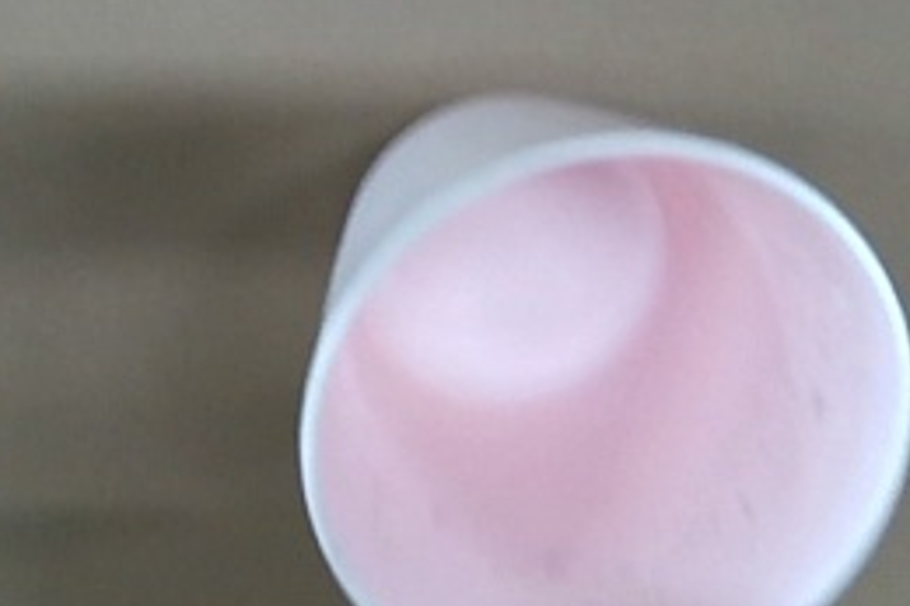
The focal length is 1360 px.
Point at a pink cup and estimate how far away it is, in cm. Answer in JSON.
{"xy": [607, 418], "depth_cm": 23.6}
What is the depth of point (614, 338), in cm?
24.6
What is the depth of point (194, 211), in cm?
23.7
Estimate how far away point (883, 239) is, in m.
0.250
